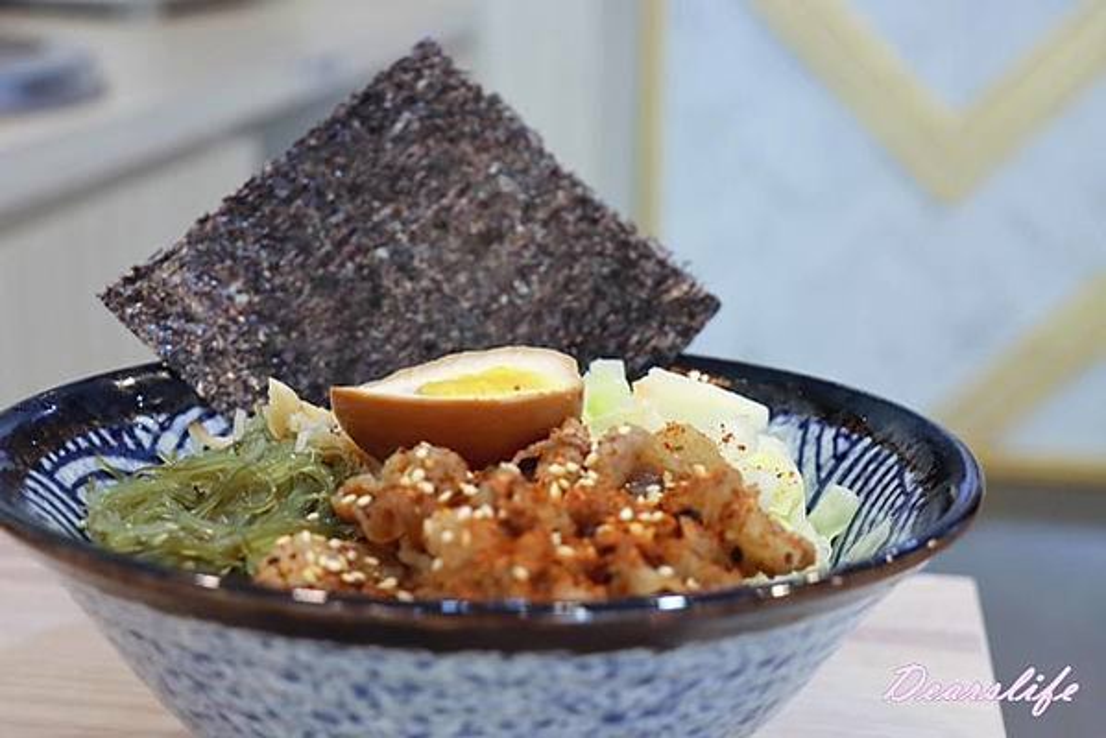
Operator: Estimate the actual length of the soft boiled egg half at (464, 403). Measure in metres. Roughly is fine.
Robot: That's around 0.05 m.
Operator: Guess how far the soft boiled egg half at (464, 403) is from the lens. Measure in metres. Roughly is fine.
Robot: 0.48 m from the camera.
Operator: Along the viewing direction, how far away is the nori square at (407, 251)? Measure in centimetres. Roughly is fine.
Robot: 56 cm, roughly.
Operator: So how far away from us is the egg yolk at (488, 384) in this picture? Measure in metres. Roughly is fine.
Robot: Somewhere near 0.51 m.
